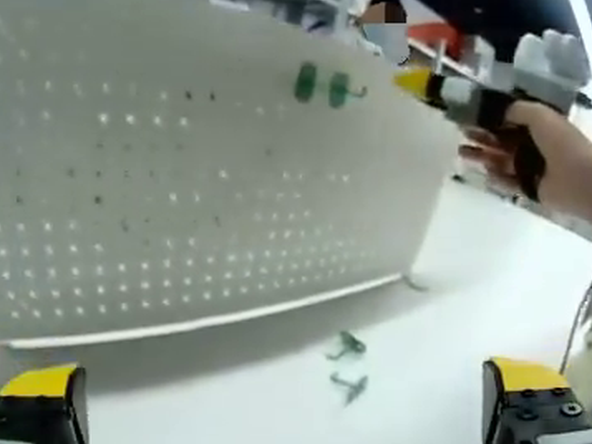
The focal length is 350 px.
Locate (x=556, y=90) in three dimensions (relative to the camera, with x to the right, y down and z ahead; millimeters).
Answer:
(223, -107, 223)

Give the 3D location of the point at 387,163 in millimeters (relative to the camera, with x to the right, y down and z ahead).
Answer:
(136, -86, 507)

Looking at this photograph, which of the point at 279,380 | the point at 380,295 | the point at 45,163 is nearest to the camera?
the point at 45,163

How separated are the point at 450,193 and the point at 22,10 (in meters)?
1.711

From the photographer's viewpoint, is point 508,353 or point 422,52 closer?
point 508,353

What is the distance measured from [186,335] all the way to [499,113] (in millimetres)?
423

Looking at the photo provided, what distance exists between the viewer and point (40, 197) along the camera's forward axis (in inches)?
10.07

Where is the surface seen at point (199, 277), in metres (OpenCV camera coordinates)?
(-0.112, 0.066, 0.401)

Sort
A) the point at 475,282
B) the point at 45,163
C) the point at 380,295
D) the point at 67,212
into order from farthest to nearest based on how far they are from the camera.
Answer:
the point at 475,282
the point at 380,295
the point at 67,212
the point at 45,163

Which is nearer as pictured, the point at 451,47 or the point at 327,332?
the point at 327,332

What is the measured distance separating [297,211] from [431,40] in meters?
4.326

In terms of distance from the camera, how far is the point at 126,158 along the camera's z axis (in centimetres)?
29.2

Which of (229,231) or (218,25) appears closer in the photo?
(218,25)

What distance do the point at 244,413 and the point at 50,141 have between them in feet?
1.050

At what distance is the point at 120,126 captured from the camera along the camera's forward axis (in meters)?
0.276

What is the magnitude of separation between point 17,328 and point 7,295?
1.83 inches

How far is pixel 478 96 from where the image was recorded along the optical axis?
270 millimetres

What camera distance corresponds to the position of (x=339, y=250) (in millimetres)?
530

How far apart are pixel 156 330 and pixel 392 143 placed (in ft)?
1.347

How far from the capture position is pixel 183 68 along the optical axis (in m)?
0.285

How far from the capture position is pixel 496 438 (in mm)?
73

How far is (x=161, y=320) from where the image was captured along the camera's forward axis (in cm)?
39.5

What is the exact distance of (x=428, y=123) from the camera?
529 millimetres
